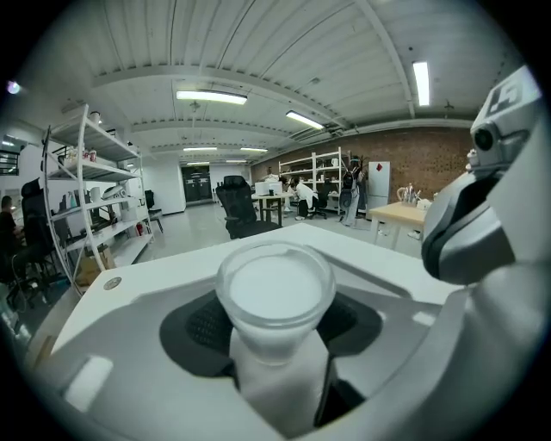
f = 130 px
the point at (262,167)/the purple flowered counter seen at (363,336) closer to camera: not in this picture
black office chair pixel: (237,205)
